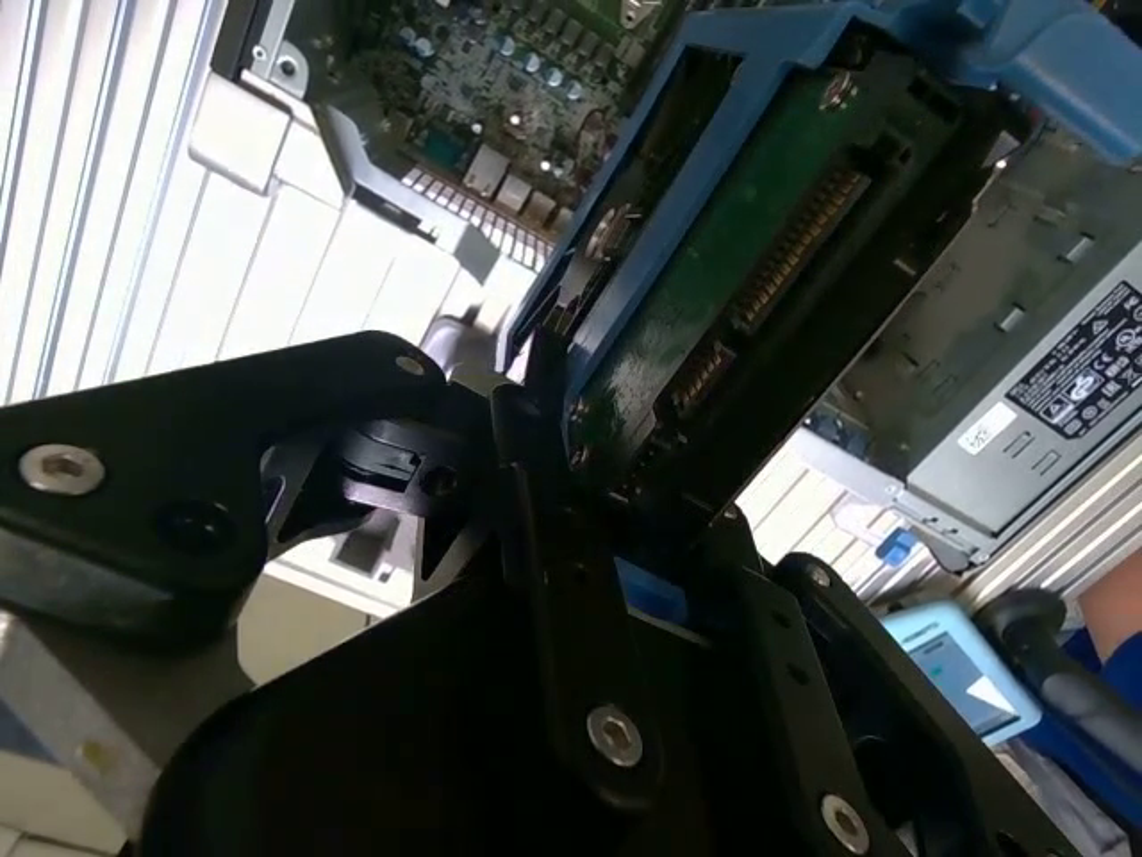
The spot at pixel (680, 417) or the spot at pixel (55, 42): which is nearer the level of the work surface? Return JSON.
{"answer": "spot at pixel (55, 42)"}
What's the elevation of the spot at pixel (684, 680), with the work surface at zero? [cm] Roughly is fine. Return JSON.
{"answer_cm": 39}
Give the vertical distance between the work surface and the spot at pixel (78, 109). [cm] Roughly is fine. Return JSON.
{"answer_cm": 0}
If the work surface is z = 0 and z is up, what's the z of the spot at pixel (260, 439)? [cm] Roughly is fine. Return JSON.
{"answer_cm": 37}
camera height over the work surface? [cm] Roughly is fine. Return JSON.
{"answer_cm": 45}
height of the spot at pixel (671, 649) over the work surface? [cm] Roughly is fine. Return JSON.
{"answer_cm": 38}
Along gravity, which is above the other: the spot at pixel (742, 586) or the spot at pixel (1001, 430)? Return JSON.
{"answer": "spot at pixel (742, 586)"}
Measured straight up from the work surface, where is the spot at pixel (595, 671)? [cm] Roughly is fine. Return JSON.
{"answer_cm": 40}
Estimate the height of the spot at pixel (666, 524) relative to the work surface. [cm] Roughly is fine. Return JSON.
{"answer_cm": 36}
